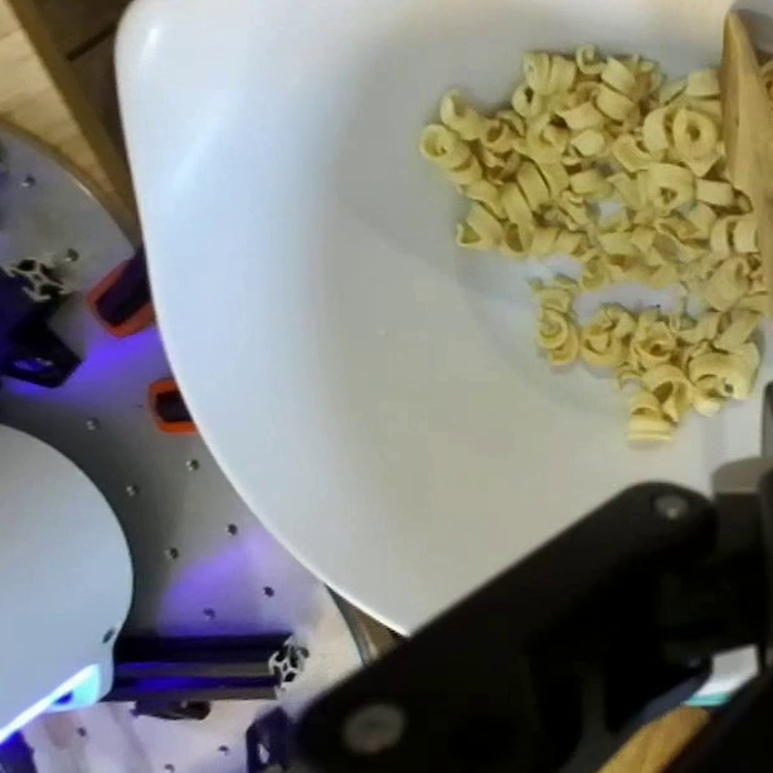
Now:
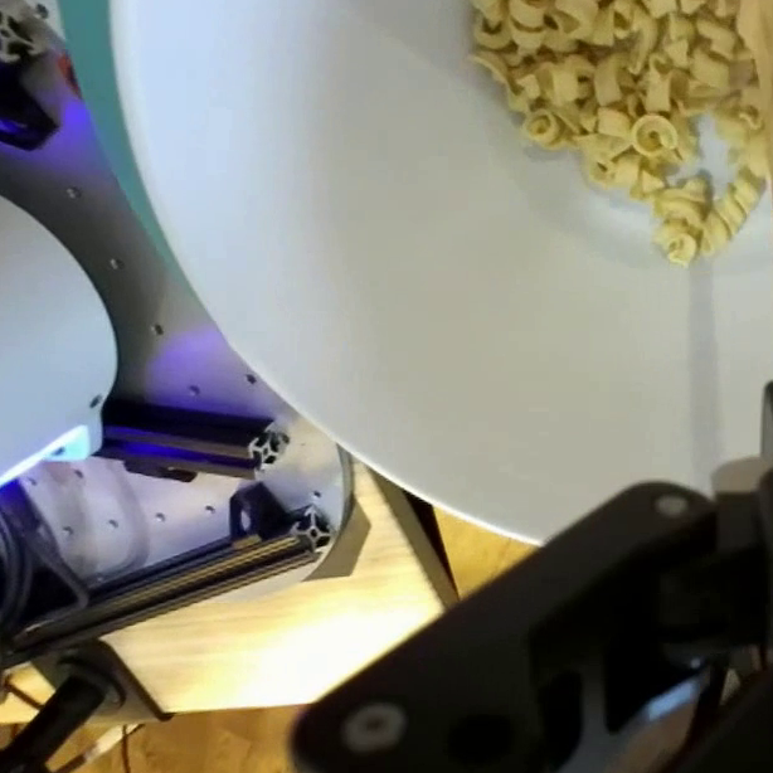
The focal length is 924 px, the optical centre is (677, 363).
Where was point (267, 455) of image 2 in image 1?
[287, 671]
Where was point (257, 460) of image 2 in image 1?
[277, 677]
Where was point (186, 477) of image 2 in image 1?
[201, 712]
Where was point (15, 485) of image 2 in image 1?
[20, 740]
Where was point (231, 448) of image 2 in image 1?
[250, 667]
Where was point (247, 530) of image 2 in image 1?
[266, 763]
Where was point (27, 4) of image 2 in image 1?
[58, 251]
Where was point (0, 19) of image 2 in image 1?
[33, 266]
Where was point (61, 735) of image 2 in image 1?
out of view
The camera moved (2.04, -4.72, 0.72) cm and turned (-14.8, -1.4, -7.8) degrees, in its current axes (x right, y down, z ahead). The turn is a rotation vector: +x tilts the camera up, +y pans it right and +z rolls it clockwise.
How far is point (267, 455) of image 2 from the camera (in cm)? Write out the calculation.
In image 1: (287, 671)
Lens distortion: small
Without the rotation = (287, 671) rotated by (14.8, 1.4, 7.8) degrees = (309, 370)
Parallax in y = 370 - 455 = -85 px
Pixels from centre = 370 - 363 = 7 px
Depth = (focal length * move down - pixels from centre * move ahead) / parallax = (924 * (-4.72) - 7 * 0.72) / (-85) = (-4361.28 - 5.04) / (-85) = -4366.32 / (-85) = 51.4 cm
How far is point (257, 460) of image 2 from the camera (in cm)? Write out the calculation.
In image 1: (277, 677)
Lens distortion: small
Without the rotation = (277, 677) rotated by (14.8, 1.4, 7.8) degrees = (299, 374)
Parallax in y = 374 - 460 = -86 px
Pixels from centre = 374 - 363 = 11 px
Depth = (focal length * move down - pixels from centre * move ahead) / parallax = (924 * (-4.72) - 11 * 0.72) / (-86) = (-4361.28 - 7.92) / (-86) = -4369.2 / (-86) = 50.8 cm
